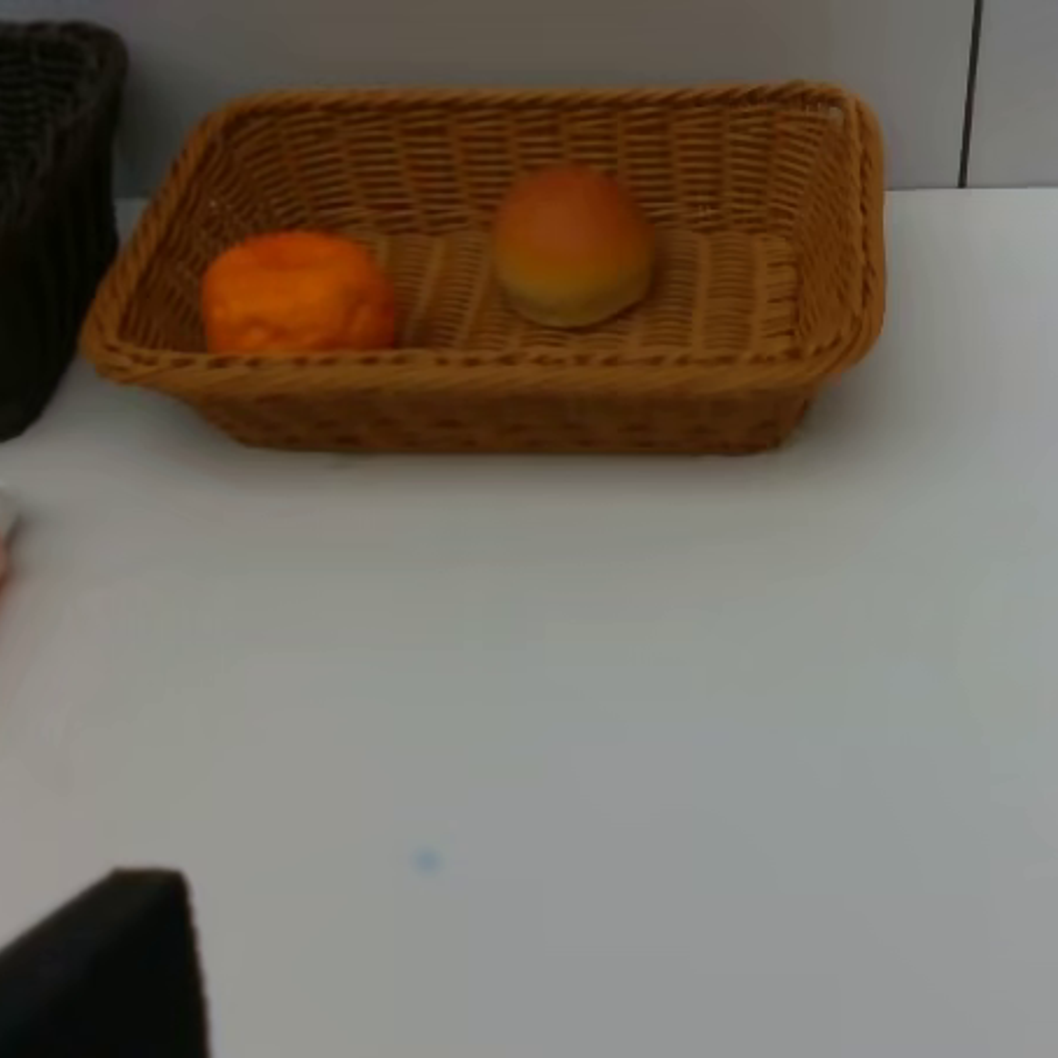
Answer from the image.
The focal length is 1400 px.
Question: Longest visible extent of the tan basket?
a. 0.46 m b. 0.29 m
Answer: b.

Question: what is distance between the tan basket @ (483, 406) and the tangerine @ (297, 292)
a. 0.08 m b. 0.15 m
Answer: a.

Question: What's the distance to the tangerine from the camera position?
a. 0.52 m b. 0.36 m
Answer: a.

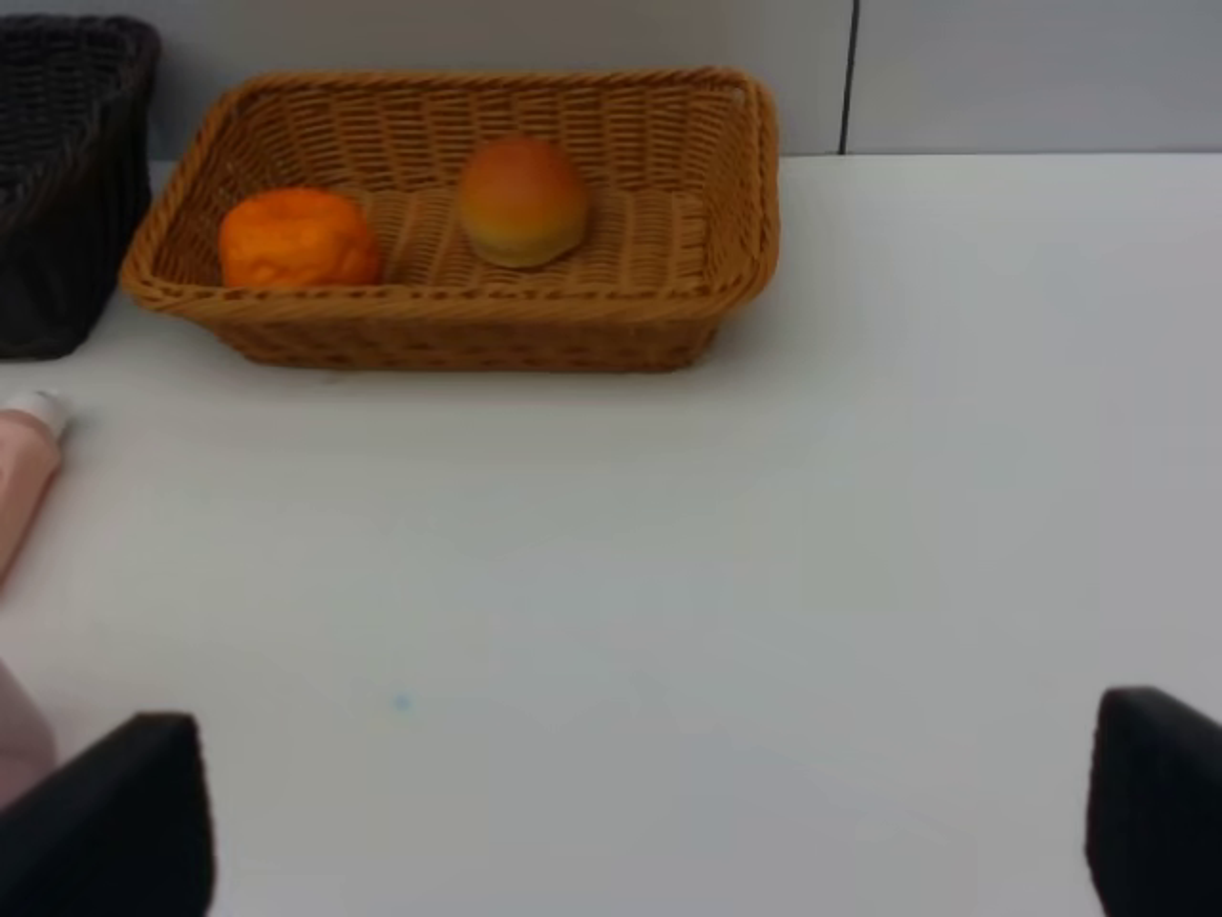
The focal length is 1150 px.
Question: what is distance between the tan basket @ (457, 329) and the dark basket @ (67, 172)
a. 0.19 m b. 0.11 m
Answer: a.

Question: What's the distance to the dark basket @ (67, 172) from the camera position?
a. 0.29 m b. 0.52 m
Answer: b.

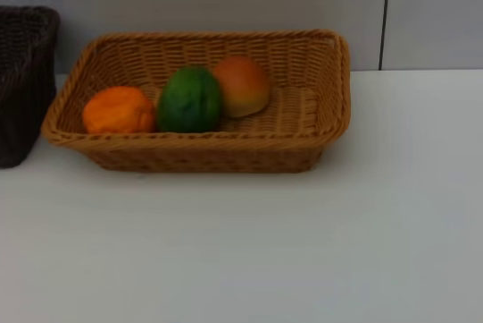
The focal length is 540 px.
Question: What's the distance to the tan basket from the camera position?
a. 0.51 m b. 0.75 m
Answer: a.

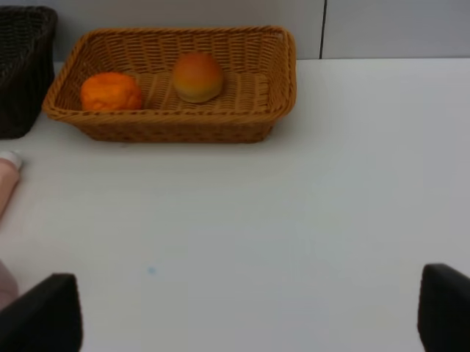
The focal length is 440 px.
Question: What's the distance to the tan basket from the camera position?
a. 0.85 m b. 0.51 m
Answer: b.

